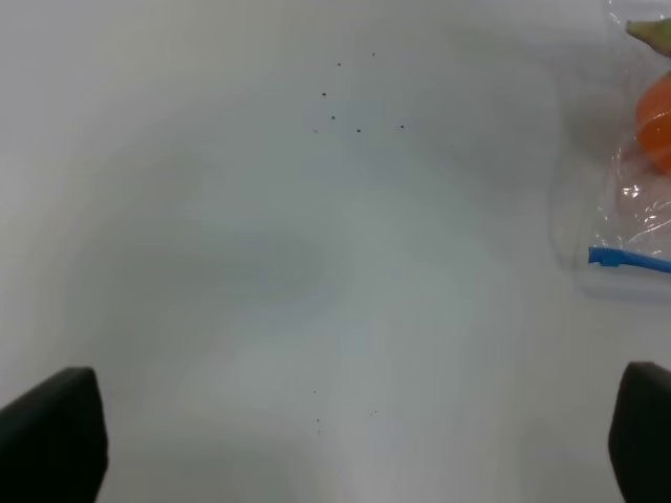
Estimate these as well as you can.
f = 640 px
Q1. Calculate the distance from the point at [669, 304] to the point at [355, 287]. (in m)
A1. 0.193 m

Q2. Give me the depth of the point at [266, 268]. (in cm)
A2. 41.4 cm

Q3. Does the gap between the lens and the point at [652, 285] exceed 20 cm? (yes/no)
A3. Yes

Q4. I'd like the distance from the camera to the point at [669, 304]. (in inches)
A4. 15.6 in

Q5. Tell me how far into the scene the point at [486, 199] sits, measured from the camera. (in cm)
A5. 44.1 cm

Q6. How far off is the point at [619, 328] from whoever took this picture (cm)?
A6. 38.8 cm

